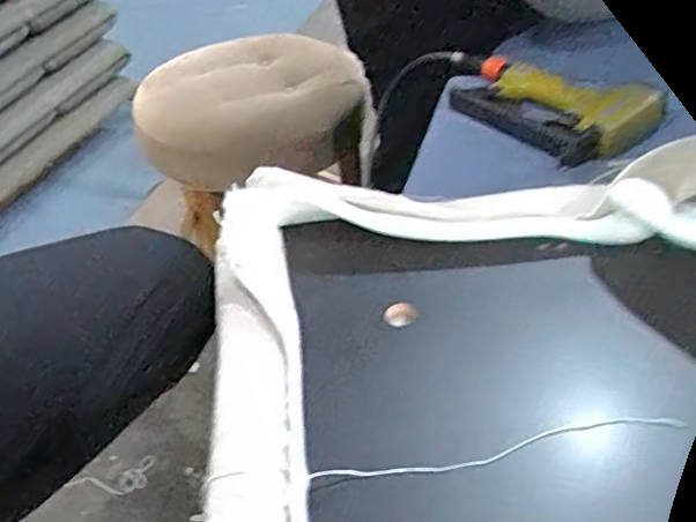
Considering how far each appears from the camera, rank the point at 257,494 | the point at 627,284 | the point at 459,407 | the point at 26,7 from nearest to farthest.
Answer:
the point at 257,494, the point at 627,284, the point at 459,407, the point at 26,7

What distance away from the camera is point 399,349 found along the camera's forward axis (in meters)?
0.506

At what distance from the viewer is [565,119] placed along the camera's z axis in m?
0.657

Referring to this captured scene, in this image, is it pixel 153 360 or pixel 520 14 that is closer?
pixel 153 360

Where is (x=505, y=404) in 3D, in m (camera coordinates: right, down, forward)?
(0.122, 0.111, 0.510)

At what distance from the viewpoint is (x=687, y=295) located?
1.447 feet

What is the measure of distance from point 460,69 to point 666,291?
0.445m

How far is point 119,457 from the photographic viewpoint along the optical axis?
1.306m

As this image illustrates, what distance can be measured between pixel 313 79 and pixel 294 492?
38.70 inches

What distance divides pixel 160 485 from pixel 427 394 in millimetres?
934

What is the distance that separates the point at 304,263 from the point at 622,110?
36.1 cm

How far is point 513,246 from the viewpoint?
0.460 meters

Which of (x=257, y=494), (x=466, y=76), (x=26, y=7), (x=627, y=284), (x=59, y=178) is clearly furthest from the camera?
(x=59, y=178)

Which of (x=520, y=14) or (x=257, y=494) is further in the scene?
(x=520, y=14)

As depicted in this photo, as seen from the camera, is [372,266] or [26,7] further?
[26,7]

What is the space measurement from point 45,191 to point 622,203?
204.5 centimetres

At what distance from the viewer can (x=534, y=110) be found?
0.693 m

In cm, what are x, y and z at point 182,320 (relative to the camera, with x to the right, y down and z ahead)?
(-11.8, 4.2, 46.8)

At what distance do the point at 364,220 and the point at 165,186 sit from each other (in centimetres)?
171.8

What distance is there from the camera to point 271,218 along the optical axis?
0.498m

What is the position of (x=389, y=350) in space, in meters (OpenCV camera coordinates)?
(0.032, 0.069, 0.506)

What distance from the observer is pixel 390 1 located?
3.738 feet

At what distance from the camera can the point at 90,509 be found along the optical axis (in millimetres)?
1258
